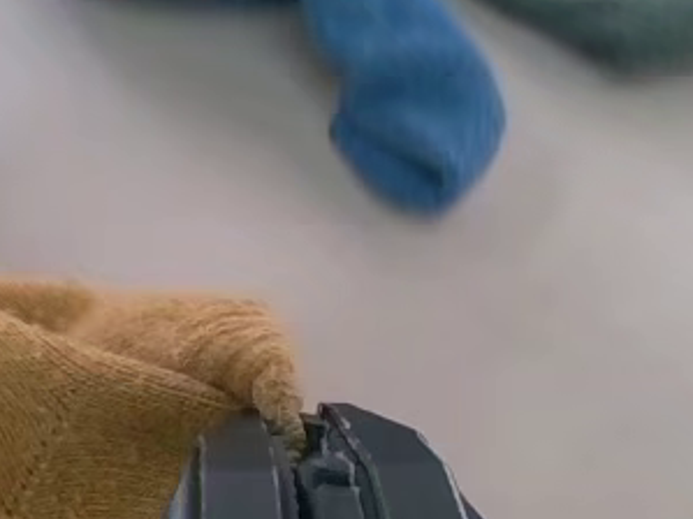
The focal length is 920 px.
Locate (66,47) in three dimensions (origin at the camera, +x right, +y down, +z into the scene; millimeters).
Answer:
(-74, -56, 238)

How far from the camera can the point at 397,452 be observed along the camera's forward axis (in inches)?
3.18

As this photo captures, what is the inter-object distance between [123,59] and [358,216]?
0.252 feet

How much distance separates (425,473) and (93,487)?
1.90 inches

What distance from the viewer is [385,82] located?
22.3 cm

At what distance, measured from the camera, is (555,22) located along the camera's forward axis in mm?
288

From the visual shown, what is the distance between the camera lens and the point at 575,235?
0.24 metres

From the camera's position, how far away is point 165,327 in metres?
0.12

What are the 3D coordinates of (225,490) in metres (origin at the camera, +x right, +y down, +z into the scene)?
(-0.010, 0.019, 0.072)

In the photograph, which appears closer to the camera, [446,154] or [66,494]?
[66,494]

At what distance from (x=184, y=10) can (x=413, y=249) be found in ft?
0.33

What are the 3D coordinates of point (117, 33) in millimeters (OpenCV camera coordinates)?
(-62, -61, 247)

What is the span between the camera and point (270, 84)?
0.25m

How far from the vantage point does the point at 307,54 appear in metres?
0.26

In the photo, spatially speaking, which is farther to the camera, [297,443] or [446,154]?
[446,154]

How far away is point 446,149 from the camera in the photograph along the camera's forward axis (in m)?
0.21

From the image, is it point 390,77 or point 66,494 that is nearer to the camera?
point 66,494

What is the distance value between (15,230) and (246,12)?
10.5 cm

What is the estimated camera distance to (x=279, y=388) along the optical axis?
0.10m

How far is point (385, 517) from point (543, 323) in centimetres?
14.8
